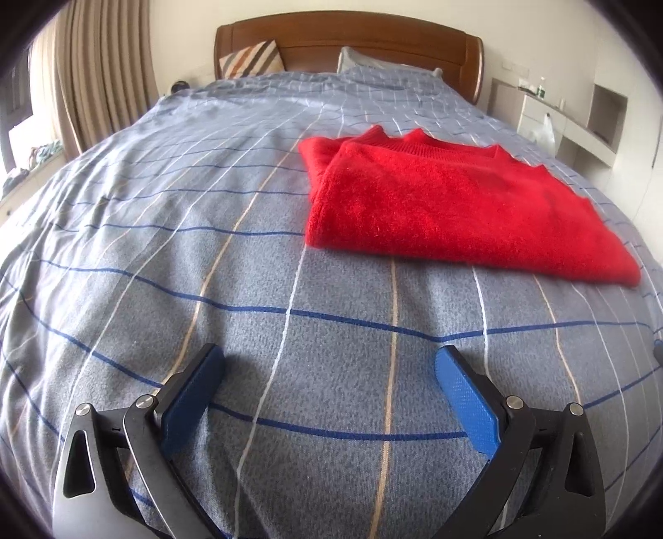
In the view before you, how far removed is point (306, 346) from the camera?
3.73 inches

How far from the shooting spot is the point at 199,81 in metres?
1.330

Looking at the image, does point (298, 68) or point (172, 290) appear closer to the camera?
point (172, 290)

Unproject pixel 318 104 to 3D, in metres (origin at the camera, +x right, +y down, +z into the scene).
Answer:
(-0.022, -0.405, 0.509)

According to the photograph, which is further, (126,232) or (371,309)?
(126,232)

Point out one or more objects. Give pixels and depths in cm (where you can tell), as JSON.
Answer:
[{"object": "headboard", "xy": [352, 42]}, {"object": "red sweater", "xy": [452, 203], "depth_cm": 14.2}, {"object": "checked bedspread", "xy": [166, 248], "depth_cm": 13.7}]

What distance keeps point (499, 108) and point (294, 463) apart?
2.021 metres

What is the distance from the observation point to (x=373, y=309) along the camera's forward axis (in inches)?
4.23

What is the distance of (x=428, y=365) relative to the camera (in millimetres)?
88

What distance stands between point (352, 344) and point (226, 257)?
0.266ft

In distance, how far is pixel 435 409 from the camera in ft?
0.248

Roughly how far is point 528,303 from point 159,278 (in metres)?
0.203

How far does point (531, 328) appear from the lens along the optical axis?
0.095m

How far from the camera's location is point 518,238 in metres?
0.120

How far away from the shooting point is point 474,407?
0.062 meters

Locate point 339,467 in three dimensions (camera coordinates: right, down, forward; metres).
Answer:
(0.004, 0.060, 0.063)

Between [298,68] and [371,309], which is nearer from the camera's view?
[371,309]

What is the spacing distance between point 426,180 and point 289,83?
1.067 meters
